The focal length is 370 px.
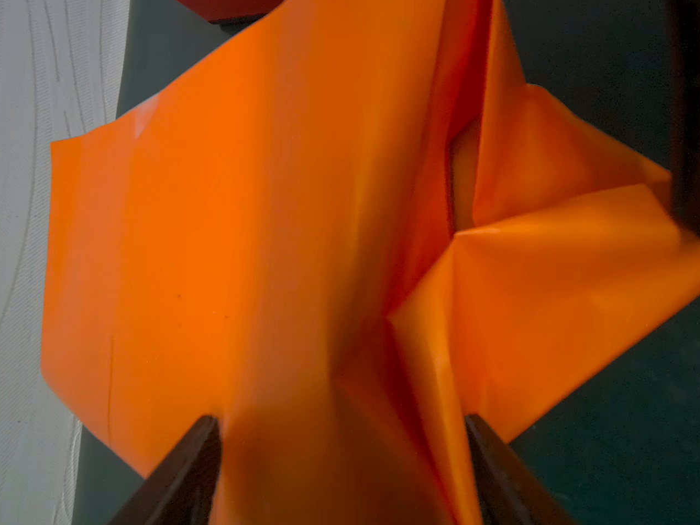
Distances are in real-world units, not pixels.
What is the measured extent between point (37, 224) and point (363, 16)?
0.395 meters

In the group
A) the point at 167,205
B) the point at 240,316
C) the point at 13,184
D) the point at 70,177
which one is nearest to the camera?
the point at 240,316

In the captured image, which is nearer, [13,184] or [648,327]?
[648,327]

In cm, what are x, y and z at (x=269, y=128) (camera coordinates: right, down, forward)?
(-2.2, -3.4, 9.5)

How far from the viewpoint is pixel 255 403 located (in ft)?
0.298

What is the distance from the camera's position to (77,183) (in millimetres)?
168

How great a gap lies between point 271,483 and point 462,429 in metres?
0.045

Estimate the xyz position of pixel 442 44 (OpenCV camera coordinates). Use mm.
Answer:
(20, -44, 76)

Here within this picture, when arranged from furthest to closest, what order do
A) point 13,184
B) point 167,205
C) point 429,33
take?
point 13,184 → point 167,205 → point 429,33

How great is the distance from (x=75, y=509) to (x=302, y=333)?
1.274 feet

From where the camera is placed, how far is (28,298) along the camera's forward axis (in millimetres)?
332

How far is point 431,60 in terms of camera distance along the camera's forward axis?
0.076m

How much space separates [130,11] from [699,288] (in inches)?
20.17

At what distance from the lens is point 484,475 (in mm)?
85

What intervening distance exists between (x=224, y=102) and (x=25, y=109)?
0.359m

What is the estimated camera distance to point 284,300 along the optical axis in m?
0.088

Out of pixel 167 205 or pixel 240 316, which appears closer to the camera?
pixel 240 316

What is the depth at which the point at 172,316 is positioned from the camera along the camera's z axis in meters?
0.114

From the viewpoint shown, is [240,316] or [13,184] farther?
[13,184]

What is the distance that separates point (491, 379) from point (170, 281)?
98 mm

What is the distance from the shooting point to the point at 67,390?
6.30 inches

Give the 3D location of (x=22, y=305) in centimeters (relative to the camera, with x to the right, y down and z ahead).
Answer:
(-29.7, 3.6, 32.9)

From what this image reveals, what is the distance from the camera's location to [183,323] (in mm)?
110
